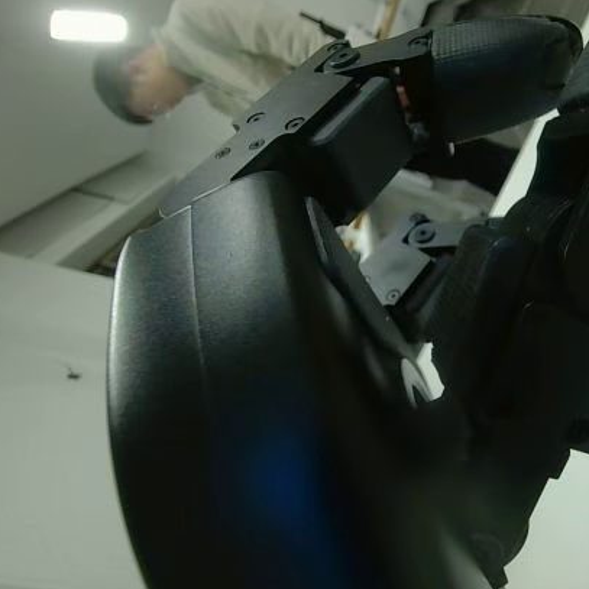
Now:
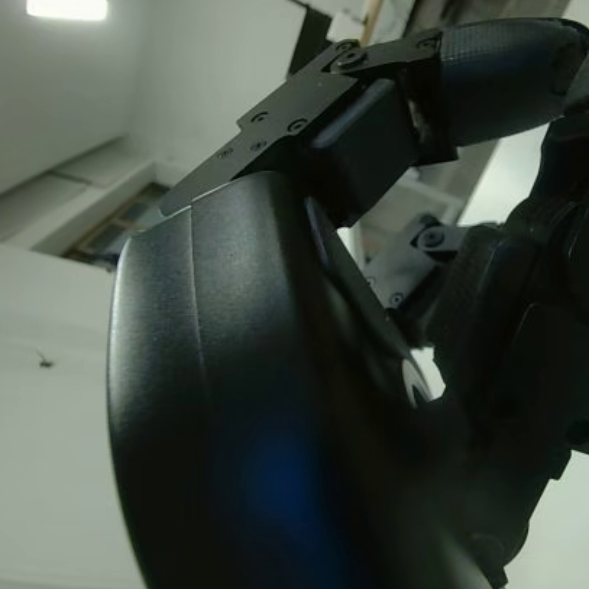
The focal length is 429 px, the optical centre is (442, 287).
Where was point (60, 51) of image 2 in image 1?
[82, 72]
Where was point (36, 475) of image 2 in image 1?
[65, 485]
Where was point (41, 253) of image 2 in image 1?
[65, 268]
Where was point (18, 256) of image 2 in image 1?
[42, 271]
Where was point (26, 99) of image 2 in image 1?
[51, 119]
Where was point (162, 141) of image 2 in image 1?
[181, 156]
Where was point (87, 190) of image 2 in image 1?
[110, 206]
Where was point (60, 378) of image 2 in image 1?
[86, 390]
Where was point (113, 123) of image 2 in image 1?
[134, 141]
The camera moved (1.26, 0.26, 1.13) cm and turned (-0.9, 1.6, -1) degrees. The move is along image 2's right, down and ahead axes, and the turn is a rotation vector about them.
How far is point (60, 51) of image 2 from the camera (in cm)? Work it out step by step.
In image 1: (82, 72)
Lens distortion: too large to triangulate
Depth by eye ~ 178.2 cm
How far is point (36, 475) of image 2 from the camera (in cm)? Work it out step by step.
In image 1: (65, 485)
Lens distortion: too large to triangulate
Depth by eye ~ 126.7 cm
